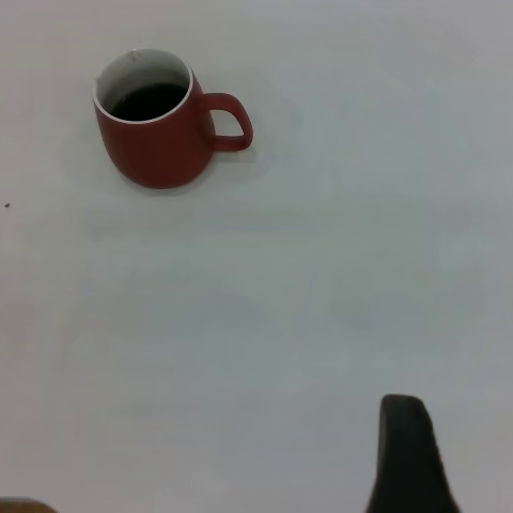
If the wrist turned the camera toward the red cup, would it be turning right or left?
Left.

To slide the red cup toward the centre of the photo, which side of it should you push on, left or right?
Left.

